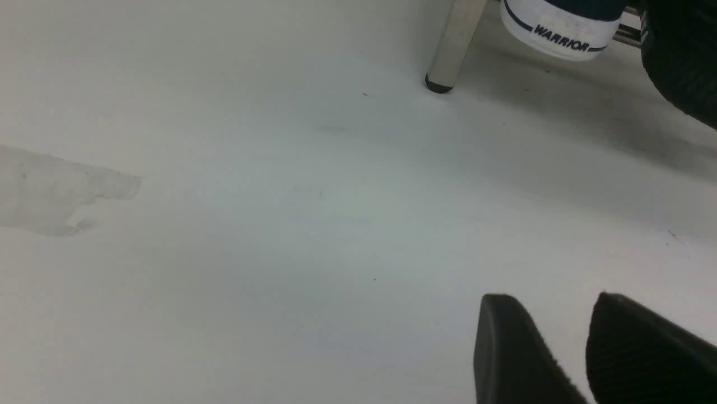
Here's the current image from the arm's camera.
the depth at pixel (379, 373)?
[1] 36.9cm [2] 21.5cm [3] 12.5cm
2
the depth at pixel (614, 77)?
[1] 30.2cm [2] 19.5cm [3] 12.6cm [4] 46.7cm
4
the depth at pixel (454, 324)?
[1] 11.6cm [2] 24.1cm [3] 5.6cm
2
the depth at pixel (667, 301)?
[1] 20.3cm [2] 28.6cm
2
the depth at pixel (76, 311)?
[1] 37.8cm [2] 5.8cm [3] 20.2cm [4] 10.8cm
3
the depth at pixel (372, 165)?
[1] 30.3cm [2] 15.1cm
1
